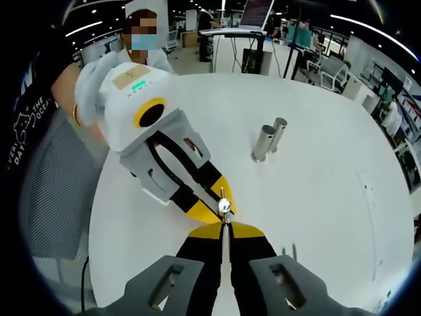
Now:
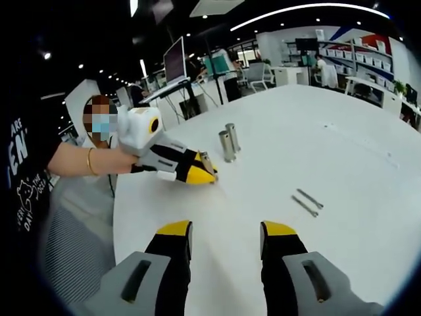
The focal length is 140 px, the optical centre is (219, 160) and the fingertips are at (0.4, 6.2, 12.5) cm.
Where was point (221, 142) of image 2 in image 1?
[260, 135]
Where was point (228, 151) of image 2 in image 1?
[262, 149]
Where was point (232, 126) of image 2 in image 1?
[283, 126]
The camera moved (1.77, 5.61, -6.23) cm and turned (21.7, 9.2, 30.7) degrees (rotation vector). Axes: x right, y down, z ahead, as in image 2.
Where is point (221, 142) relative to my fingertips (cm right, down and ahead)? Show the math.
In image 1: (260, 135)
Lens distortion: small
Without the rotation = (260, 135) rotated by (-21.7, -9.2, -30.7) degrees = (233, 175)
Disparity in y = 175 - 142 = 33 px
Pixels from centre = 175 - 160 = 15 px
Depth = (focal length · move down - pixels from centre · move ahead) / disparity = (140 · 5.61 - 15 · (-6.23)) / 33 = (785.4 - (-93.45)) / 33 = 878.85 / 33 = 26.6 cm
Right of the camera ≈ 0.4 cm
Down from the camera ≈ -3.6 cm
From the fingertips = (right, down, depth) - fingertips = (0.4, -3.6, 26.6) - (0.4, 6.2, 12.5) = (0.0, -9.8, 14.1) cm
Would the fingertips close on that exact spot? no
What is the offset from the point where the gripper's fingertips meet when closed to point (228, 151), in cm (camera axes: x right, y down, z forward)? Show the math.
In image 1: (262, 149)
Lens distortion: small
Without the rotation = (262, 149) rotated by (-21.7, -9.2, -30.7) degrees = (242, 186)
Disparity in y = 186 - 151 = 35 px
Pixels from centre = 186 - 160 = 26 px
Depth = (focal length · move down - pixels from centre · move ahead) / disparity = (140 · 5.61 - 26 · (-6.23)) / 35 = (785.4 - (-161.98)) / 35 = 947.38 / 35 = 27.1 cm
Right of the camera ≈ 1.9 cm
Down from the camera ≈ -1.8 cm
From the fingertips = (right, down, depth) - fingertips = (1.9, -1.8, 27.1) - (0.4, 6.2, 12.5) = (1.5, -8.0, 14.6) cm
Would the fingertips close on that exact spot? no
